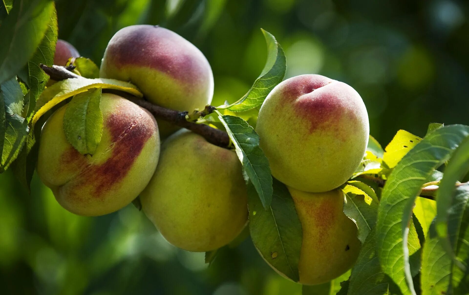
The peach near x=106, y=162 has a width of 71 mm.
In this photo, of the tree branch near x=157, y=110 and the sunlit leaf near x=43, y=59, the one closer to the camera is the sunlit leaf.
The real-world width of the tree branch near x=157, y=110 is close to 8 mm.
